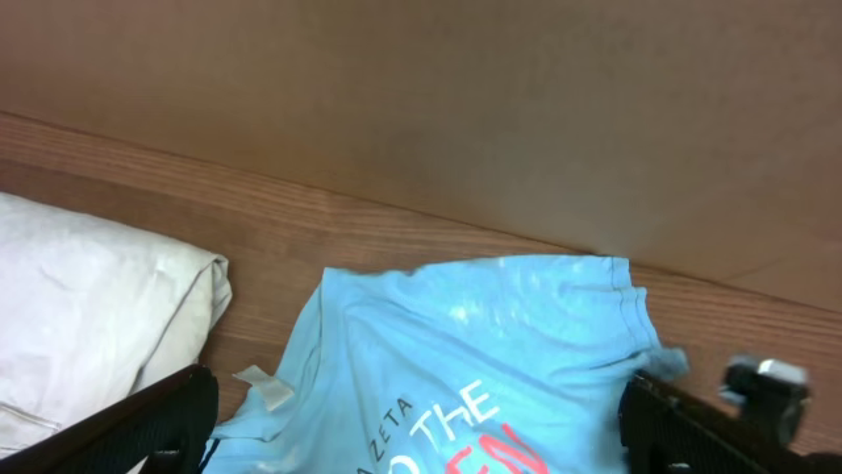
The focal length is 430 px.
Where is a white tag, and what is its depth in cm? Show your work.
Pixel: (276, 390)
Edge pixels: (248, 368), (283, 402)
Size in the image = √((283 − 248)² + (402 − 368)²) = 49 px
Actual size ≈ 4.4 cm
Distance = focal length × actual size / size in the image = 430 × 4.4 / 49 = 38.6 cm
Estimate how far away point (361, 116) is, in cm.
31.4
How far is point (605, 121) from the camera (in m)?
0.260
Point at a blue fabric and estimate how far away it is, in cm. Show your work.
Pixel: (461, 362)
Edge pixels: (280, 365), (684, 363)
Size in the image = √((684 − 280)² + (365 − 363)²) = 404 px
Actual size ≈ 39.7 cm
Distance = focal length × actual size / size in the image = 430 × 39.7 / 404 = 42.3 cm
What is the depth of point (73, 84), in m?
0.358
